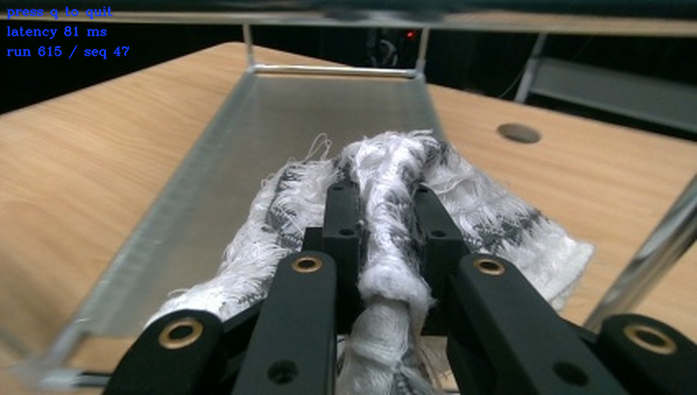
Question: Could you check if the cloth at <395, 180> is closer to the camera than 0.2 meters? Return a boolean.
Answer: True

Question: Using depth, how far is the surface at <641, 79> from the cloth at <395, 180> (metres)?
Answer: Estimated: 1.712 meters.

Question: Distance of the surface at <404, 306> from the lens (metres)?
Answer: Roughly 0.076 meters from the viewpoint.

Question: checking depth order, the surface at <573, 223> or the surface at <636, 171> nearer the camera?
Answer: The surface at <573, 223>, it seems.

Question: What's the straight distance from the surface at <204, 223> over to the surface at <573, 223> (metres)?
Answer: The distance is about 0.308 meters.

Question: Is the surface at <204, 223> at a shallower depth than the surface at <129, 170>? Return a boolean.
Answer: True

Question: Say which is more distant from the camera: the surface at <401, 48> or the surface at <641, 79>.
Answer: The surface at <401, 48> is further.

